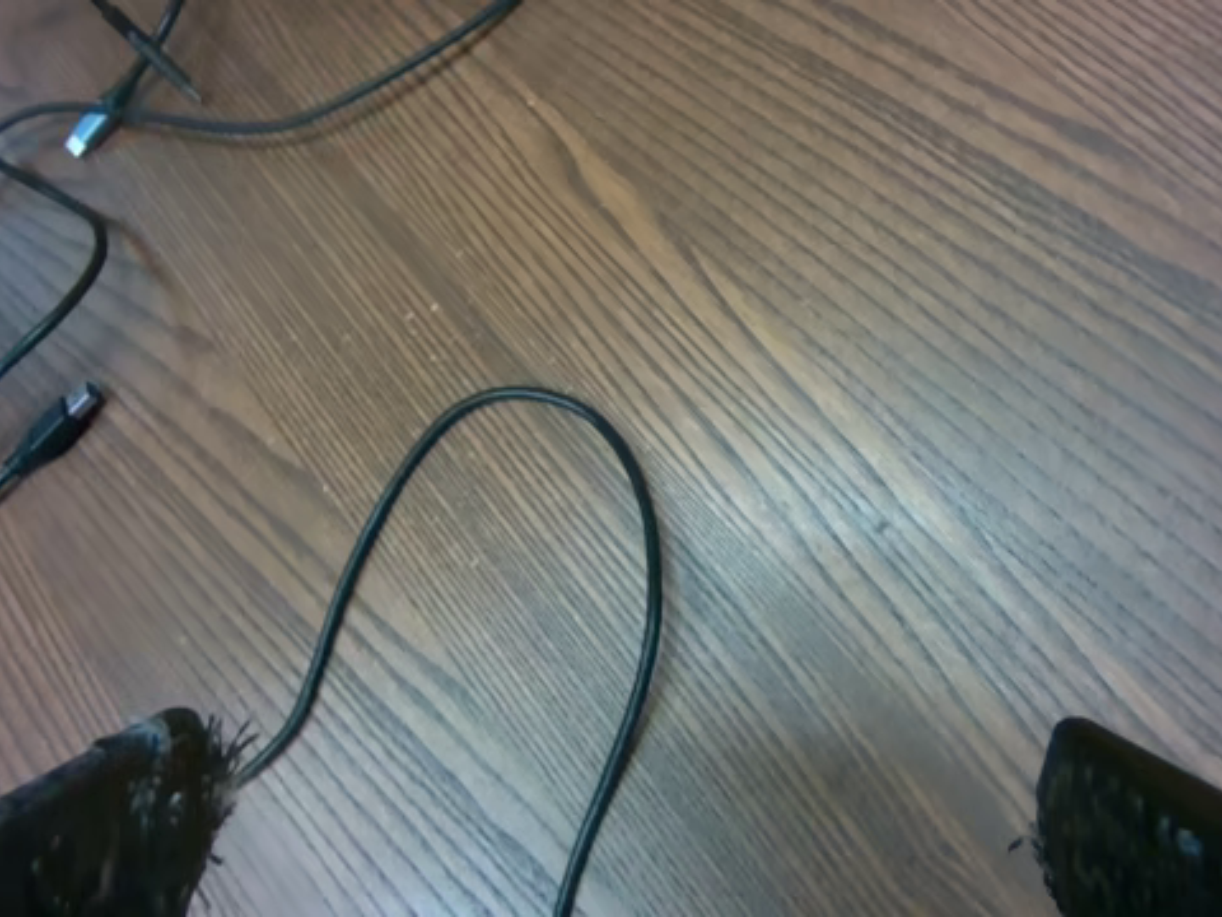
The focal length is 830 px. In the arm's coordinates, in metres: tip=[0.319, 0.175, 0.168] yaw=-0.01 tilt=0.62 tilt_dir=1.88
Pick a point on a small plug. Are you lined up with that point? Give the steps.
Small plug: at (52, 436)
Where the gripper would land if lowered straight down: (762, 650)
Offset right in the picture ≈ -0.297 m
Offset up in the picture ≈ 0.079 m
Picture right, in the arm's axes = (cos(yaw), sin(yaw)) = (cos(-0.01), sin(-0.01)) = (1.000, -0.010)
Picture up, in the arm's axes = (-sin(yaw), cos(yaw)) = (0.010, 1.000)
Move = offset right * picture right + offset up * picture up = -0.297 * (1.000, -0.010) + 0.079 * (0.010, 1.000) = (-0.296, 0.082) m
Goal = tip + move = (0.319, 0.175) + (-0.296, 0.082) = (0.023, 0.257) m
Distance to move = sqrt((-0.296)^2 + 0.082^2) = 0.307 m
Lined up (within 0.02 m)? 0.307 >= 0.02, so no
